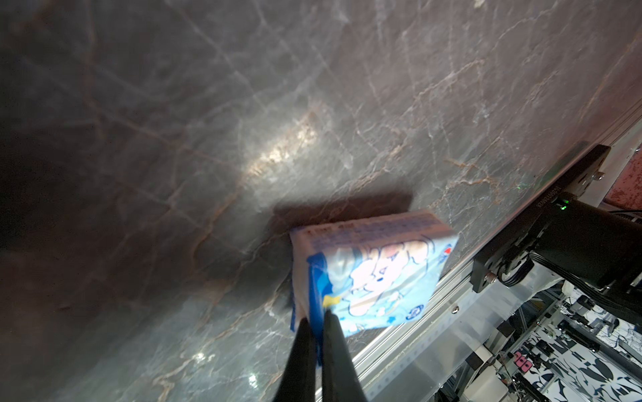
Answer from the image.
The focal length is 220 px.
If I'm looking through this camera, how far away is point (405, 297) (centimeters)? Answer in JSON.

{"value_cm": 10.9}

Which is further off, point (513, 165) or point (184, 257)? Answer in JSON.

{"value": "point (513, 165)"}

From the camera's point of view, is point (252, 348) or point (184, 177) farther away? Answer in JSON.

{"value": "point (252, 348)"}

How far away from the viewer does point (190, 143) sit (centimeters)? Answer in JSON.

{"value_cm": 5.8}

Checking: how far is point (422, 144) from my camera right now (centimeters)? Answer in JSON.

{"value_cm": 10.3}

